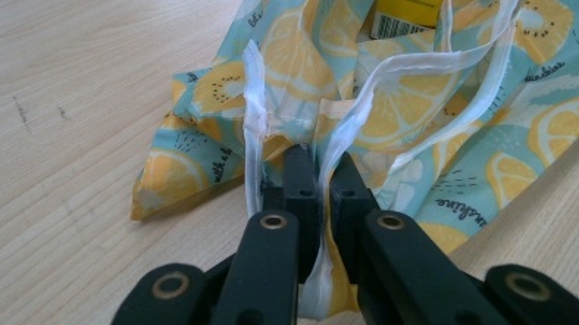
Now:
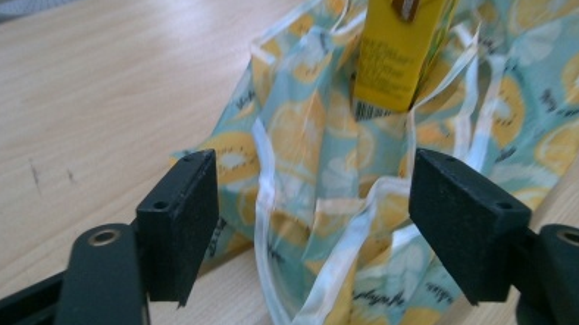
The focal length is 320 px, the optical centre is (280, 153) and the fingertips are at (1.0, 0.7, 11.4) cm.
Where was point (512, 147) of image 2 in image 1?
[556, 64]
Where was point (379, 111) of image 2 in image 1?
[406, 26]
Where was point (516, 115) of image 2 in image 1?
[554, 24]
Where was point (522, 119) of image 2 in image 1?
[567, 27]
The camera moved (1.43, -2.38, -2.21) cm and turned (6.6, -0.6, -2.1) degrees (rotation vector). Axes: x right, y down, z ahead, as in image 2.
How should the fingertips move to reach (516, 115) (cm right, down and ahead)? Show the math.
Match in image 1: (554, 24)
Lens distortion: small
Corrected for the turn = (554, 24) rotated by (-6.6, 0.6, 2.1) degrees = (553, 74)
Shift in y = 74 - 115 = -41 px
Pixels from centre = 74 - 153 = -79 px
Depth = (focal length * move down - pixels from centre * move ahead) / shift = (320 * (-2.38) - (-79) * (-2.21)) / (-41) = (-761.6 - 174.59) / (-41) = -936.19 / (-41) = 22.8 cm
Right of the camera: about 17.0 cm
Down from the camera: about -2.7 cm
From the fingertips = (right, down, depth) - fingertips = (17.0, -2.7, 22.8) - (1.0, 0.7, 11.4) = (16.0, -3.4, 11.4) cm
Would the fingertips close on that exact spot? no
